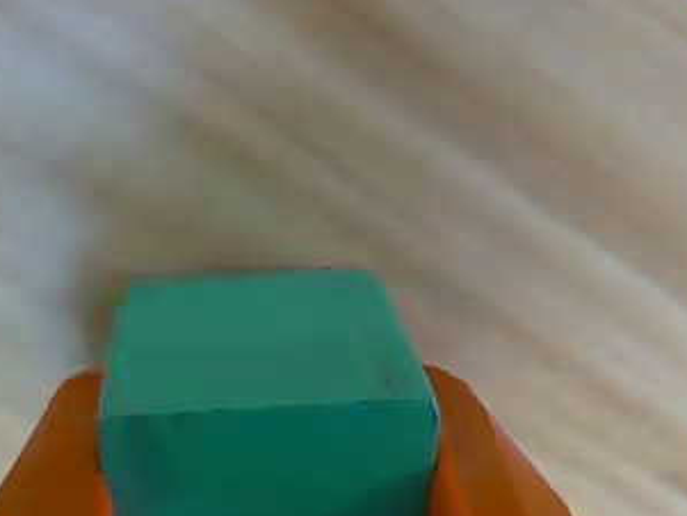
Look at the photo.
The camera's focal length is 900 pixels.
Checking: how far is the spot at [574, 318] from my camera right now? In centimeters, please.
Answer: 15.7 centimeters.
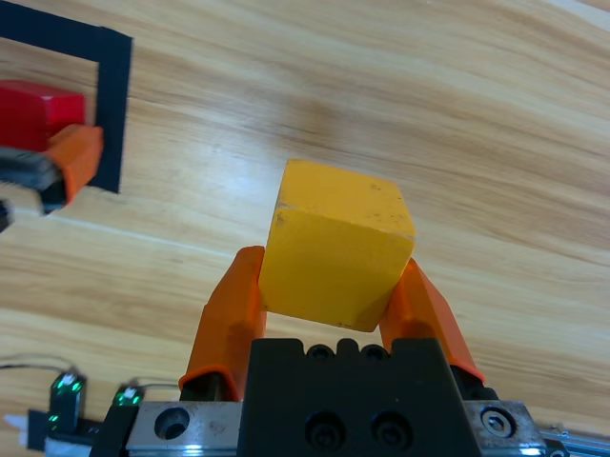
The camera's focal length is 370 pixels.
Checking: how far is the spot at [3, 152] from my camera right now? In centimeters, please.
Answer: 17.4 centimeters.
